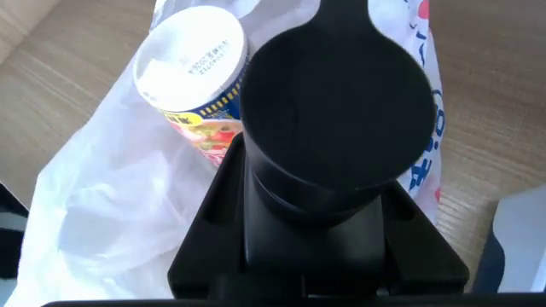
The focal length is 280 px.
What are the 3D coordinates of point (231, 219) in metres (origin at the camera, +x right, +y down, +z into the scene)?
(-0.012, 0.020, 0.082)

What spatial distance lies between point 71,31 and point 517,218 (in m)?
0.506

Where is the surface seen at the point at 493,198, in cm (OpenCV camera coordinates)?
(15.1, 3.1, 18.7)

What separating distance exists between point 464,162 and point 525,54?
10.5 centimetres

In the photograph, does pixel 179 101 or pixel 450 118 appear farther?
pixel 450 118

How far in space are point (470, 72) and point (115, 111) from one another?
0.270m

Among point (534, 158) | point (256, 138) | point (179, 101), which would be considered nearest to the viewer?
point (256, 138)

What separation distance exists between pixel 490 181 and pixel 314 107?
8.04 inches

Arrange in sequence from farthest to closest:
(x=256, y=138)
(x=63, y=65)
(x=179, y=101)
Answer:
(x=63, y=65) > (x=179, y=101) > (x=256, y=138)

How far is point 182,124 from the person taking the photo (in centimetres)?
15.7

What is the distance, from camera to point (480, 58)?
22.4 centimetres

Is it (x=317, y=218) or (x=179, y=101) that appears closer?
(x=317, y=218)

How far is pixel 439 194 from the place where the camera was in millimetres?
195

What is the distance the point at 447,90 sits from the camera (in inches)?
8.73

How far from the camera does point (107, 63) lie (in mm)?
338

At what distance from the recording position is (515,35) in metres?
0.225

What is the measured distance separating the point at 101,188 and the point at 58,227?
0.115ft

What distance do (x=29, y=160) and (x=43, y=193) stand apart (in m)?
0.208

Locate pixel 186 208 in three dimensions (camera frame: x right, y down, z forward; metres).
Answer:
(-0.069, 0.046, 0.228)

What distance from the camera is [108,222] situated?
18.8 centimetres

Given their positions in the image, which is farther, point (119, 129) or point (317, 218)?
point (119, 129)

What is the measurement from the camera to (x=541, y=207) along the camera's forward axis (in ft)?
0.450

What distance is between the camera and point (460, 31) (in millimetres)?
237
